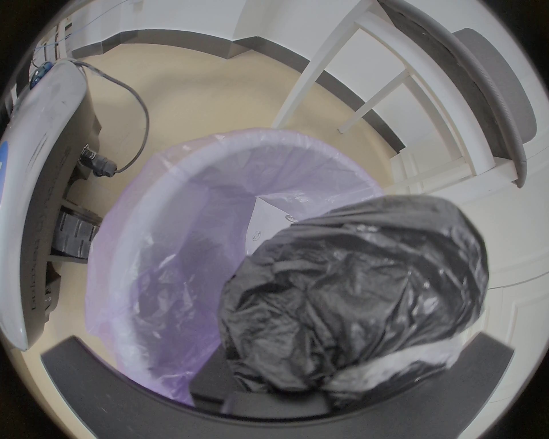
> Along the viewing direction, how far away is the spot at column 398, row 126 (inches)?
27.8
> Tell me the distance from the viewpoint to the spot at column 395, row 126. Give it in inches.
28.2
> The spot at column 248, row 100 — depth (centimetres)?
40.6
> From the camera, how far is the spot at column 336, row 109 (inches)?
26.2
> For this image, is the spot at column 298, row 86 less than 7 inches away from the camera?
No
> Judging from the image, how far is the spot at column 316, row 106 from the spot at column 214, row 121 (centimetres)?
50.2
